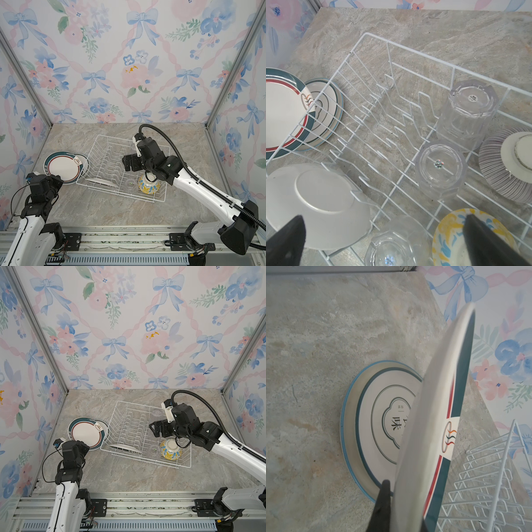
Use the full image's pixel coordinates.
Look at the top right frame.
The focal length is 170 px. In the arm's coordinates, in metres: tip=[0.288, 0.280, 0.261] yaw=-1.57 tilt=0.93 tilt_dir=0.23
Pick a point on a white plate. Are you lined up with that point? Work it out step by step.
White plate: pixel (319, 202)
Spot straight below the gripper: (420, 215)
Offset right in the image ~ -0.133 m
Offset up in the image ~ 0.018 m
Image right, in the arm's axes = (cos(yaw), sin(yaw)) = (cos(-1.57), sin(-1.57)) = (0.001, -1.000)
Image up, in the arm's axes = (-sin(yaw), cos(yaw)) = (1.000, 0.001)
Move = offset right * image right + offset up * image up = -0.133 * (0.001, -1.000) + 0.018 * (1.000, 0.001) = (0.018, 0.133) m
New position = tip + move = (0.288, 0.280) + (0.018, 0.133) = (0.306, 0.413) m
Length of the move = sqrt(0.018**2 + 0.133**2) = 0.134 m
Lined up (within 0.02 m)? 0.134 >= 0.02, so no
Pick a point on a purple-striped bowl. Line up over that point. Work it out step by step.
Purple-striped bowl: pixel (520, 166)
Spot straight below the gripper: (420, 215)
Offset right in the image ~ 0.146 m
Offset up in the image ~ 0.058 m
Image right, in the arm's axes = (cos(yaw), sin(yaw)) = (cos(-1.57), sin(-1.57)) = (0.001, -1.000)
Image up, in the arm's axes = (-sin(yaw), cos(yaw)) = (1.000, 0.001)
Move = offset right * image right + offset up * image up = 0.146 * (0.001, -1.000) + 0.058 * (1.000, 0.001) = (0.058, -0.146) m
New position = tip + move = (0.288, 0.280) + (0.058, -0.146) = (0.346, 0.134) m
Length of the move = sqrt(0.058**2 + (-0.146)**2) = 0.157 m
Already lined up (within 0.02 m)? 0.157 >= 0.02, so no
